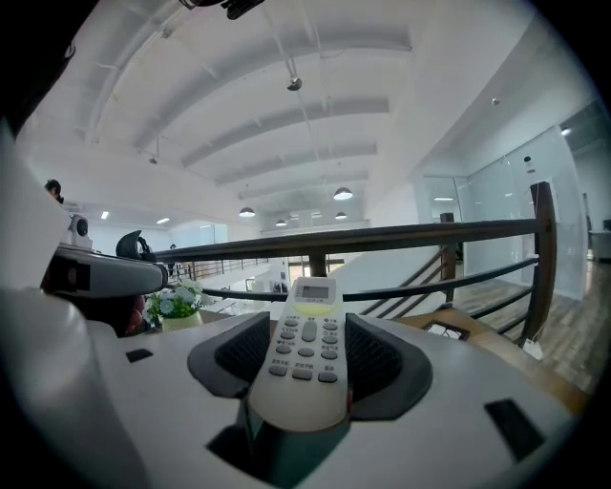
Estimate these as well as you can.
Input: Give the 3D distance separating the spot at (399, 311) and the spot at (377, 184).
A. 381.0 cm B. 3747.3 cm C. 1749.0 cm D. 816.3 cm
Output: A
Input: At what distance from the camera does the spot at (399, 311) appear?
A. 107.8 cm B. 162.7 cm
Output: B
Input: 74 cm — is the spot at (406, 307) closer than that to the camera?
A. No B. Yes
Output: A
